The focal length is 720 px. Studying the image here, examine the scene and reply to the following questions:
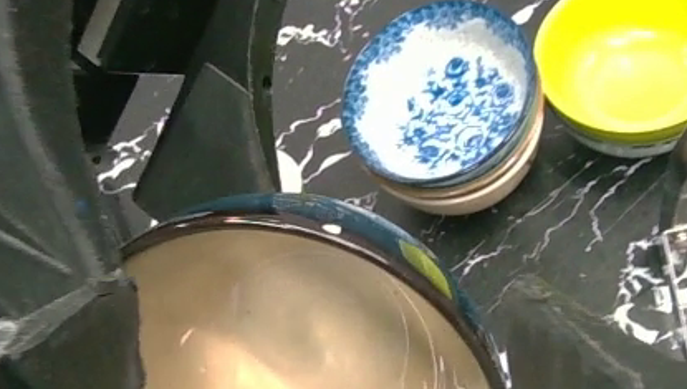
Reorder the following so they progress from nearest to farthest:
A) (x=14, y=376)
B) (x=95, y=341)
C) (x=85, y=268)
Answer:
(x=14, y=376), (x=95, y=341), (x=85, y=268)

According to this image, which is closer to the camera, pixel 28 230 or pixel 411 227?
pixel 28 230

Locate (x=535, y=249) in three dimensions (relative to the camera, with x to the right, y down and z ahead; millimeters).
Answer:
(123, 35, 457)

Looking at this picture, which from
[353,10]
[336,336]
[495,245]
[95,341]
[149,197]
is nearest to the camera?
[95,341]

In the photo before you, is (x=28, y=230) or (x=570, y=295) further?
(x=570, y=295)

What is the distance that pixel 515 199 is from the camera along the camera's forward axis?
1.559 feet

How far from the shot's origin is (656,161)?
1.493 feet

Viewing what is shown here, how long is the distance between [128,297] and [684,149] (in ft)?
0.84

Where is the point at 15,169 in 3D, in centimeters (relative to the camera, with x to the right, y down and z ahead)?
(-7.8, -0.6, 17.1)

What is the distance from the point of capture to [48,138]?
0.16 m

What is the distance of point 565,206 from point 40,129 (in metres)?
0.37

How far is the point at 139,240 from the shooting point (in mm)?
178

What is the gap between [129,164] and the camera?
603 millimetres

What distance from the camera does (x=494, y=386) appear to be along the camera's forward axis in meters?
0.17

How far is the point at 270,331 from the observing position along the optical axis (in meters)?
0.20

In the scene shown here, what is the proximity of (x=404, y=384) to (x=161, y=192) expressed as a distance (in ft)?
0.38

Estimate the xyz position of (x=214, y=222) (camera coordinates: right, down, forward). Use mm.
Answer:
(-31, 7, 172)

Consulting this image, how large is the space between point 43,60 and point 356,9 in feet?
1.49

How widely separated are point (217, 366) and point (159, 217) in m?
0.07

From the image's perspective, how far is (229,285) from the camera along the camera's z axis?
19.5cm

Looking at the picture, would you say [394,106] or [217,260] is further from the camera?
[394,106]

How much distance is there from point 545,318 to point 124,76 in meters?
0.18

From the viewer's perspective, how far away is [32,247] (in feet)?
0.56
